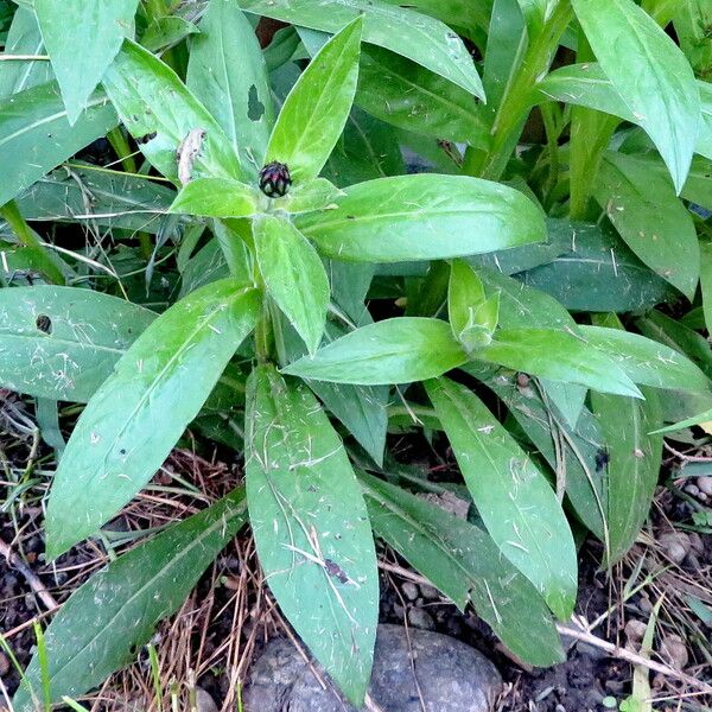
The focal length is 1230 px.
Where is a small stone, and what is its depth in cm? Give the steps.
Pixel: (389, 678)
Opposite edges: (247, 682), (498, 673)
Size in the image = sqrt((498 - 247)^2 + (682 - 673)^2) = 251 px
Physical size: about 12.9 cm
Distance = focal length * physical size / size in the image = 1230 * 12.9 / 251 = 63.2 cm
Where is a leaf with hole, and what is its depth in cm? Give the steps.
Pixel: (312, 527)
Opposite edges: (267, 366), (357, 705)
Size in the image = sqrt((357 - 267)^2 + (705 - 366)^2) = 351 px
Physical size: about 16.1 cm
Distance = focal length * physical size / size in the image = 1230 * 16.1 / 351 = 56.4 cm
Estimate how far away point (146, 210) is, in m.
0.690
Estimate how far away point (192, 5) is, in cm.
60.9
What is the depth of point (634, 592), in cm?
68.6
